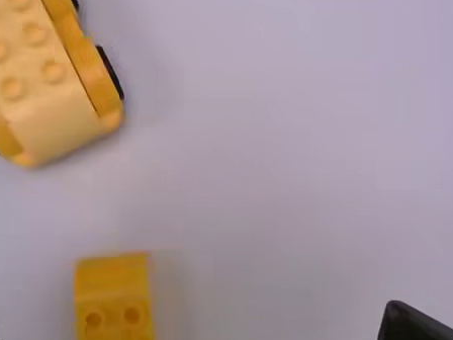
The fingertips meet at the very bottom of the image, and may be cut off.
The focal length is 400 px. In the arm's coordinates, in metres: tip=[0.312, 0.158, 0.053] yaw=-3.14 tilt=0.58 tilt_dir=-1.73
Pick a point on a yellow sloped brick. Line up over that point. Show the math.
Yellow sloped brick: at (115, 328)
Where the gripper would land: (167, 279)
Gap right in the image ≈ -0.022 m
Gap up in the image ≈ -0.016 m
Image right, in the arm's axes = (cos(yaw), sin(yaw)) = (cos(-3.14), sin(-3.14)) = (-1.000, -0.002)
Image up, in the arm's axes = (-sin(yaw), cos(yaw)) = (0.002, -1.000)
Move = gap right · image right + gap up · image up = -0.022 · (-1.000, -0.002) + (-0.016) · (0.002, -1.000) = (0.022, 0.016) m
Target = tip + move = (0.312, 0.158) + (0.022, 0.016) = (0.334, 0.174) m
Distance to move = √(0.022² + 0.016²) = 0.027 m
Lined up already (within 0.02 m)? 0.027 ≥ 0.02, so no
